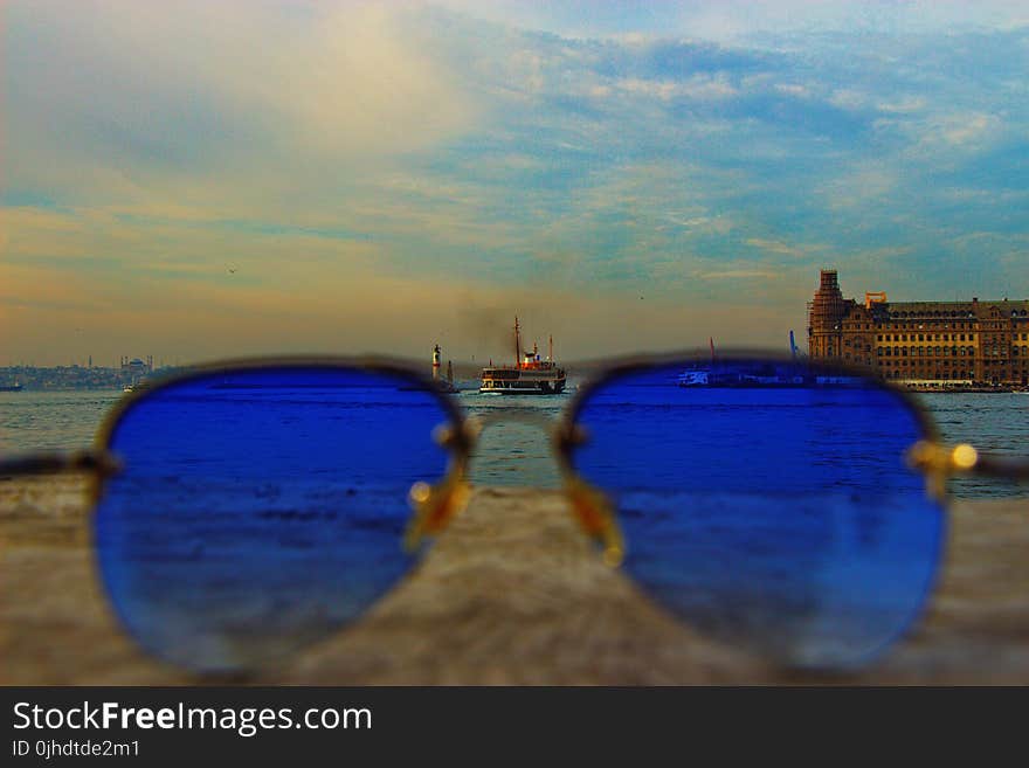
(1) For this photo, is the spot at pixel (740, 568) or the nose bridge closer to the camera?
Solution: spot at pixel (740, 568)
(2) How far off is the lens rim near (740, 355) from whoever took this picture? Give it in metres. Just the number.
Solution: 0.177
(3) Distance of the blue lens near (768, 504) relative to the nose bridge near (511, 419)? Give it in metres. Just the number.
Solution: 0.045
(4) How far away does the blue lens near (768, 504) sit from the point where this was shot? Give it in metres. Just the number.
Solution: 0.176
(5) Tell me the distance from the viewpoint to the spot at pixel (133, 568). Give it in metres. Just the number.
Solution: 0.155
(6) If I drew a straight line from the spot at pixel (740, 568) to the lens rim near (740, 355), how long would it be? Give it in metres. Just the number.
Solution: 0.035
(7) Distance of the spot at pixel (184, 614) from the lens? Give it in metres. Just the number.
Solution: 0.150
(8) Is the spot at pixel (899, 544) nearer than 0.085 meters to the camera or not? Answer yes or no.
Solution: no
